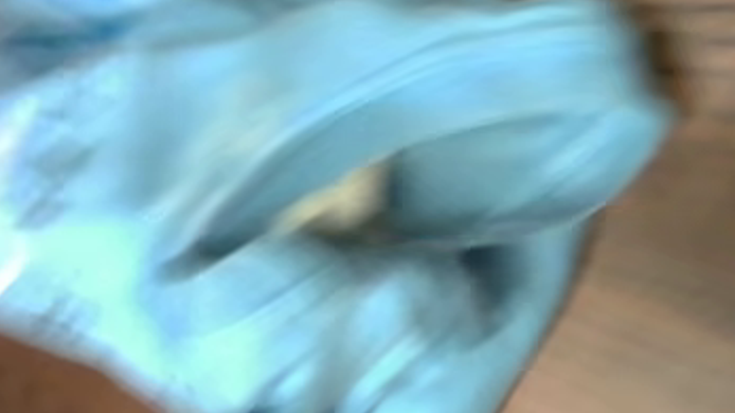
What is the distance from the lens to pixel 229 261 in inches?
7.40

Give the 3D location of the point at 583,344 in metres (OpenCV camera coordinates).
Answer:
(0.067, 0.043, 0.205)

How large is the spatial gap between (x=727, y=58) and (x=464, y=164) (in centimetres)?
7.2

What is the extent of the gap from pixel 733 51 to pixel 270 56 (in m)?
0.12

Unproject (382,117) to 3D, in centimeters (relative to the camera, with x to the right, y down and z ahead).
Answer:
(0.4, -2.3, 17.7)

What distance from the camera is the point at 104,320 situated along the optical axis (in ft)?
0.71

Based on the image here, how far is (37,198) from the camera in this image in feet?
0.70

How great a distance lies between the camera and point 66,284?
0.22 metres

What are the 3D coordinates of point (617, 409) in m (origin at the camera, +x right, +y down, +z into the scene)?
(0.077, 0.063, 0.204)

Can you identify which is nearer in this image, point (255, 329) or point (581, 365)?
point (255, 329)

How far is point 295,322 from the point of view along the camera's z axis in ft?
0.61

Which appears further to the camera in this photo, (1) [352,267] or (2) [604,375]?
(2) [604,375]

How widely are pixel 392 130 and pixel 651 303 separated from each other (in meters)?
0.09

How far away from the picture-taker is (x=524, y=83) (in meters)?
0.17

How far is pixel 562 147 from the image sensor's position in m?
0.17

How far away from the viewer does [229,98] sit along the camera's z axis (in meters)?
0.19

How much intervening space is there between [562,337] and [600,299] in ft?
0.06

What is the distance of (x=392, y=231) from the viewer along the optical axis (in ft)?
0.62

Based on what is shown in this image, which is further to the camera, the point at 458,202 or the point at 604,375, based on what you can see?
the point at 604,375

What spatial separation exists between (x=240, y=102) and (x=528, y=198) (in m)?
0.08

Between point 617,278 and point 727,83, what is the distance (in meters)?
0.06
